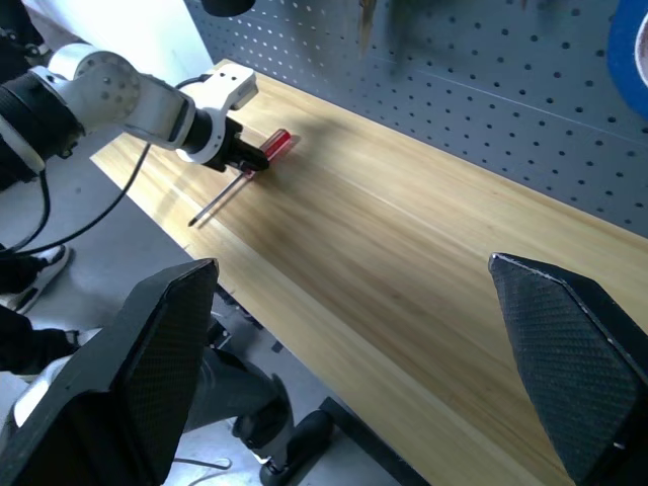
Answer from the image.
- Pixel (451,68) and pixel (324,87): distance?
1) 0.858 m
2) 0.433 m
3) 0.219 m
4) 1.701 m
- 3
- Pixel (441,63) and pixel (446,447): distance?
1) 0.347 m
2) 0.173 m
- 1
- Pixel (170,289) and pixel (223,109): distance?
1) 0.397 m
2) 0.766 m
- 1
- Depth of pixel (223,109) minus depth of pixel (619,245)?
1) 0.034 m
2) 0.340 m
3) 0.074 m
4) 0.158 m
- 3
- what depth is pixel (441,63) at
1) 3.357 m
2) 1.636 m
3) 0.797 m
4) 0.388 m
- 4
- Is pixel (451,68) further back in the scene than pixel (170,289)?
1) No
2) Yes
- 2
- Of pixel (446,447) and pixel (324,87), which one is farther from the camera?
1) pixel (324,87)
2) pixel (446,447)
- 1
